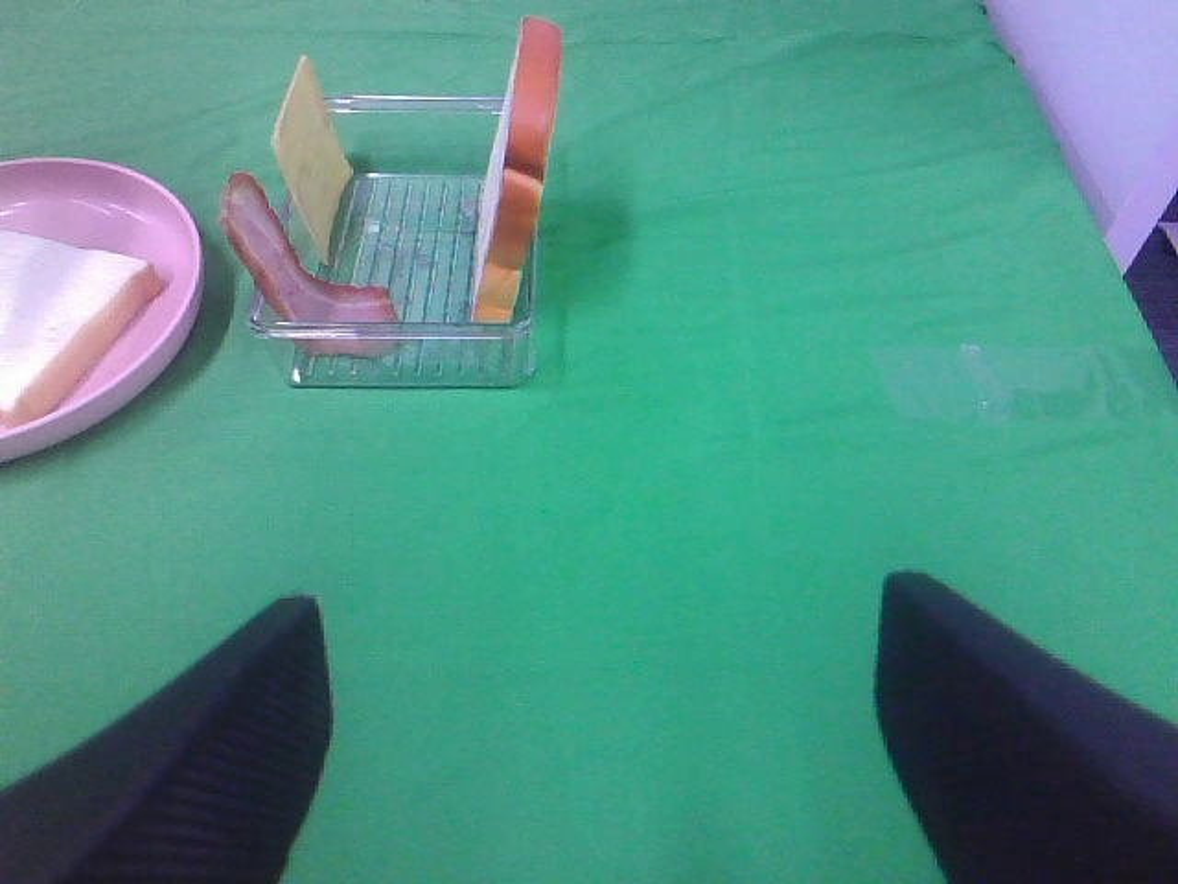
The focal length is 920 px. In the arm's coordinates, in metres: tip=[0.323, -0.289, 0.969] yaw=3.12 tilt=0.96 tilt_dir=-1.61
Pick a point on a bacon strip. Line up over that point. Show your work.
Bacon strip: pixel (278, 249)
Going straight down, the gripper lands: below the picture
Offset right in the picture ~ -0.138 m
Offset up in the picture ~ 0.277 m
Picture right, in the arm's axes = (cos(yaw), sin(yaw)) = (cos(3.12), sin(3.12)) = (-1.000, 0.022)
Picture up, in the arm's axes = (-sin(yaw), cos(yaw)) = (-0.022, -1.000)
Move = offset right * picture right + offset up * picture up = -0.138 * (-1.000, 0.022) + 0.277 * (-0.022, -1.000) = (0.132, -0.280) m
Target = tip + move = (0.323, -0.289) + (0.132, -0.280) = (0.455, -0.569) m
Length of the move = sqrt(0.132**2 + (-0.280)**2) = 0.310 m
Lined up before moving (within 0.02 m)? 0.310 >= 0.02, so no
